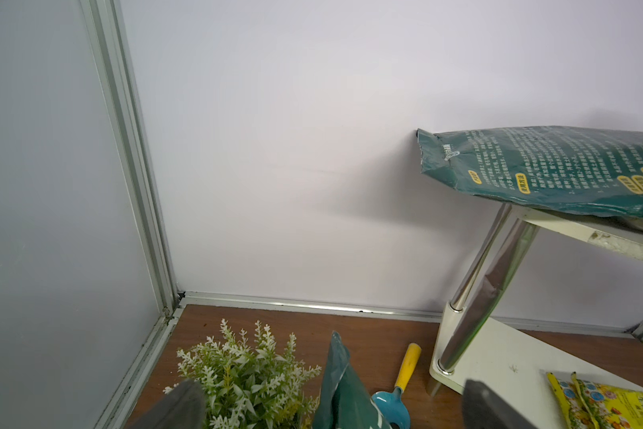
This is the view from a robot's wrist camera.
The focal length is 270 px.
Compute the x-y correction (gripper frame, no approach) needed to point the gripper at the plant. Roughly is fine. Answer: 0.08 meters to the left, 0.16 meters down
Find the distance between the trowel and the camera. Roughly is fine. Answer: 0.46 meters
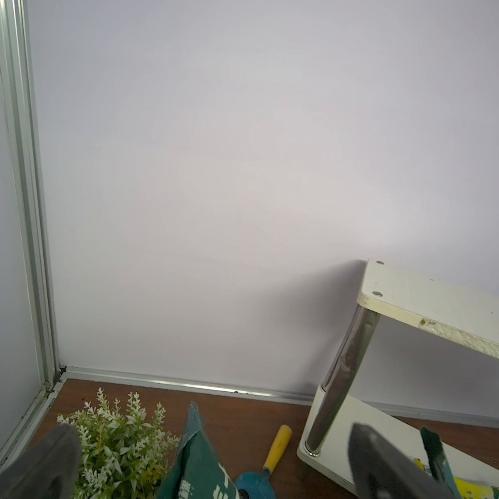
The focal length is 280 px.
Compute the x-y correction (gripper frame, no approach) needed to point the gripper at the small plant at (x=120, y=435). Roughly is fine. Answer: 0.10 meters to the left, 0.21 meters down
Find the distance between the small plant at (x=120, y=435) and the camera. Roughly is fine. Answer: 0.31 meters
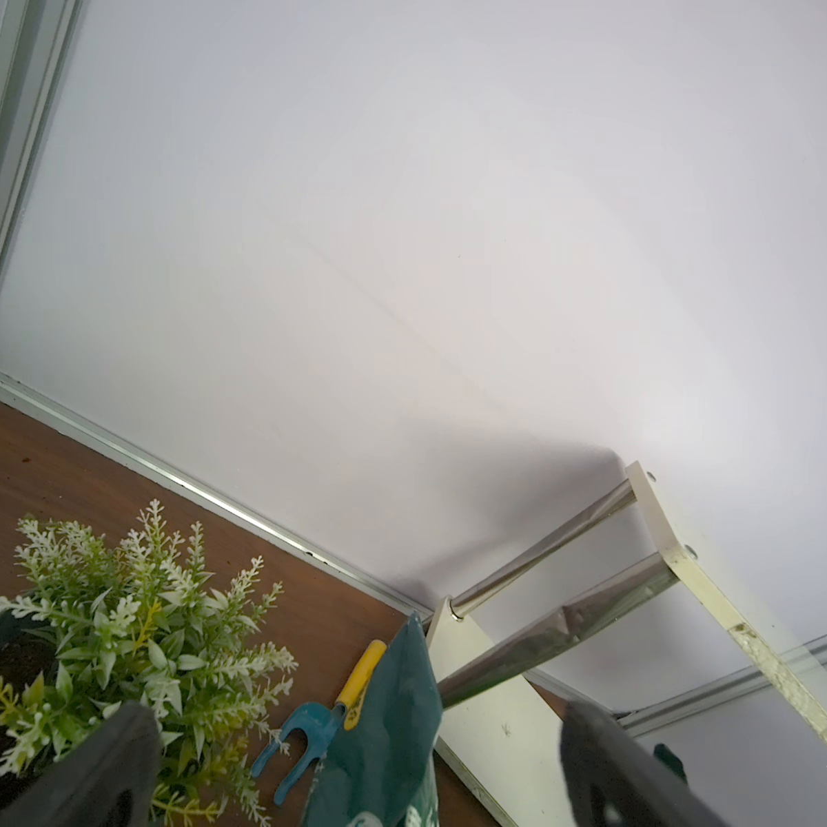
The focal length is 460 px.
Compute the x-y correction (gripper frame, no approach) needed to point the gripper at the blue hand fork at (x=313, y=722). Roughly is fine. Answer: 0.04 meters to the left, 0.33 meters down
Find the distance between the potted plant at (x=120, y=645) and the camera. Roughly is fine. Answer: 0.21 meters
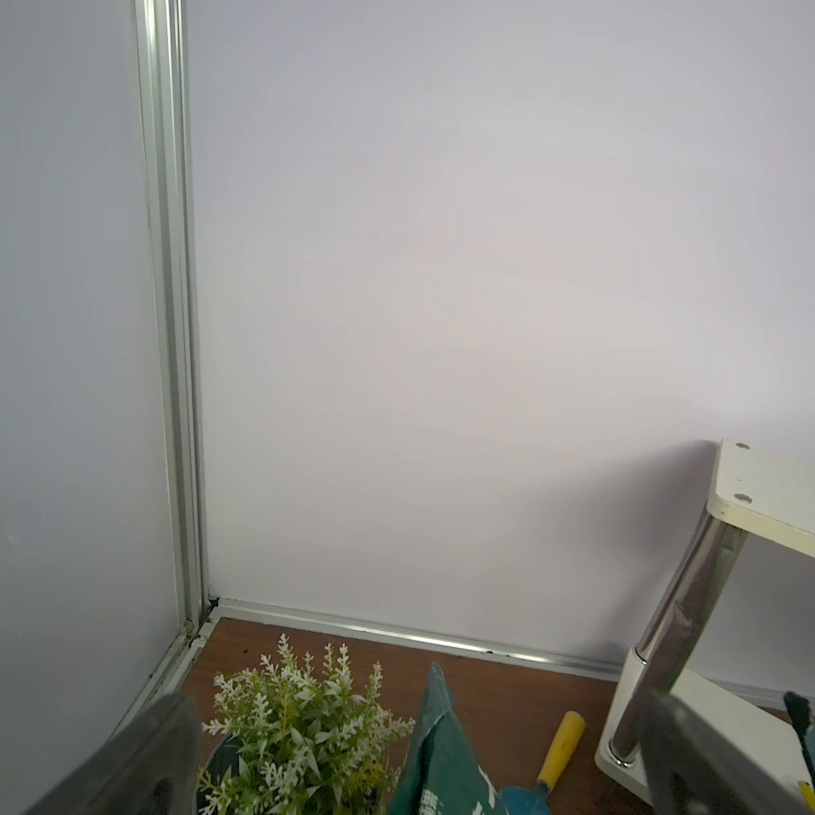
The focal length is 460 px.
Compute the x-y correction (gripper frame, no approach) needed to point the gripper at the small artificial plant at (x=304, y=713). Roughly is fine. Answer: 0.07 meters to the left, 0.22 meters down
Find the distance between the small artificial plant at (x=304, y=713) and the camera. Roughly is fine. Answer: 0.32 meters
